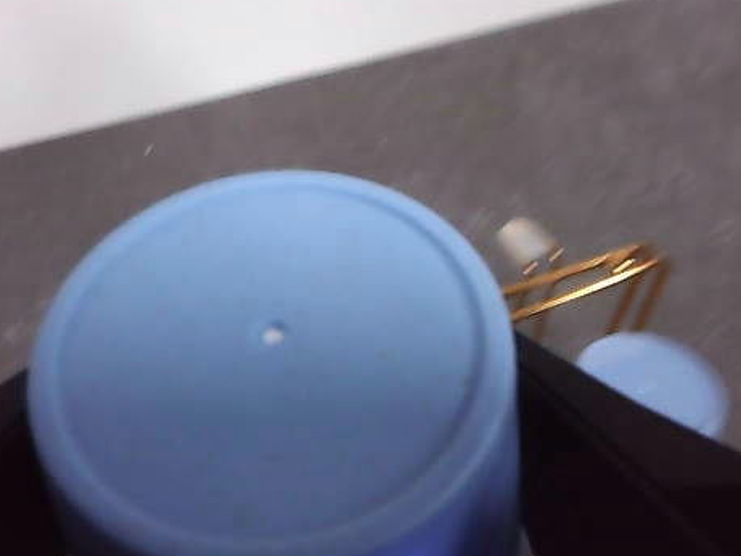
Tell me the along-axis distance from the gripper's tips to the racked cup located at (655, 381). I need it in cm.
Estimated 15.2 centimeters.
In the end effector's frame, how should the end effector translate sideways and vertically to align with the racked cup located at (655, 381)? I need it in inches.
It's 6.0 inches to the right and 4.5 inches down.
